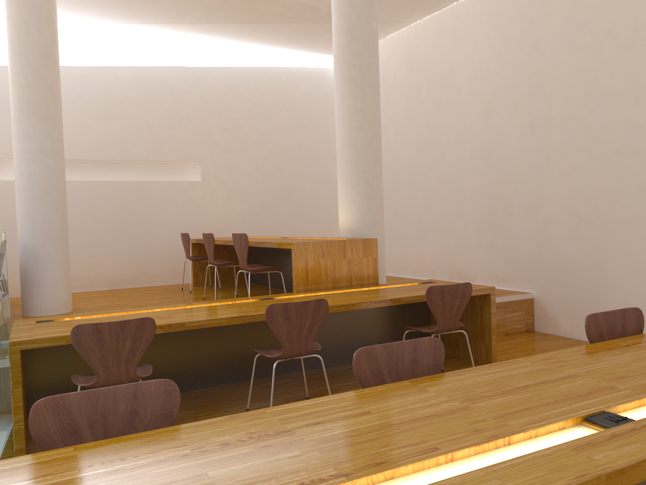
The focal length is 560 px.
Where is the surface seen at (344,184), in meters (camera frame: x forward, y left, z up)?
(5.13, -0.20, 0.54)

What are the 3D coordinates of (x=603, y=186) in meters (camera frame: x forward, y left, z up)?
(4.73, -2.37, 0.47)

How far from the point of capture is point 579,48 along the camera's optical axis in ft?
16.0

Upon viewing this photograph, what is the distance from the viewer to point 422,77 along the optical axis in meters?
6.81

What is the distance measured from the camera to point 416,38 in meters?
6.89

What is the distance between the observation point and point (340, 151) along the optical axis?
5.15 m

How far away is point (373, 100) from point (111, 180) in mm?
3940

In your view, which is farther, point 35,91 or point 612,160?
point 35,91

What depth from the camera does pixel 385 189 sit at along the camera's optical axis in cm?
765

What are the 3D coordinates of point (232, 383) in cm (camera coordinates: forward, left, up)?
(401, 65, -101)

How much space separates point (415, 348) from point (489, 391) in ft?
1.27

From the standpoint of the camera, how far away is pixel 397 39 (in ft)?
23.7

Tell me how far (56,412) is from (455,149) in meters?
5.55

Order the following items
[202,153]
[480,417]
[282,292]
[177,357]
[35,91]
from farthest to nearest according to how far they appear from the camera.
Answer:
1. [202,153]
2. [282,292]
3. [35,91]
4. [177,357]
5. [480,417]

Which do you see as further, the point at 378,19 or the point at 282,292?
the point at 378,19

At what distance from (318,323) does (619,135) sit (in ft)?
10.2

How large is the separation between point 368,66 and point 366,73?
7 cm

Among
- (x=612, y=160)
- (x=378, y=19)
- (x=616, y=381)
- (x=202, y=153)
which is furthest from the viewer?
(x=202, y=153)

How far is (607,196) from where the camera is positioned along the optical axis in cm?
470

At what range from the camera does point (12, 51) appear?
4993 mm

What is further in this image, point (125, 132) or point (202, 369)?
point (125, 132)

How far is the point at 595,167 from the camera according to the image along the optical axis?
4787mm

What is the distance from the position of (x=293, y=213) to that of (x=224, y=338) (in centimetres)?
443
